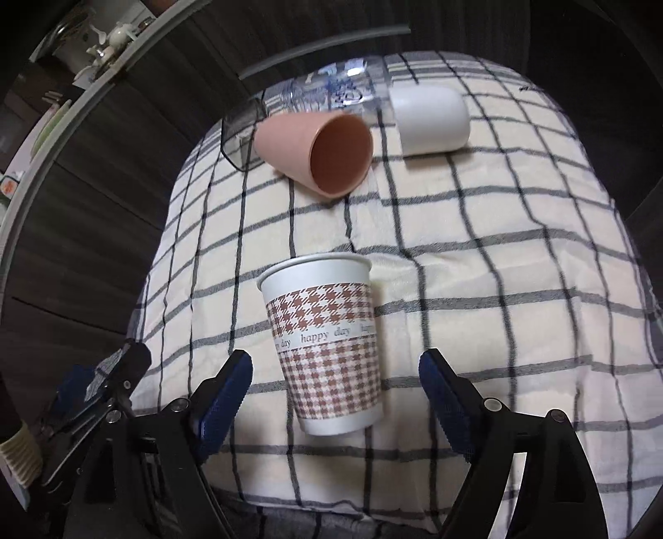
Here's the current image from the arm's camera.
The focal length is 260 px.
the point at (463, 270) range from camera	6.6 inches.
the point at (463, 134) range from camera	6.5 inches.
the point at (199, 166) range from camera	13.0 inches.
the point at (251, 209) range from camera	10.0 inches.
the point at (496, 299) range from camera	6.0 inches.
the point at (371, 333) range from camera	5.4 inches.
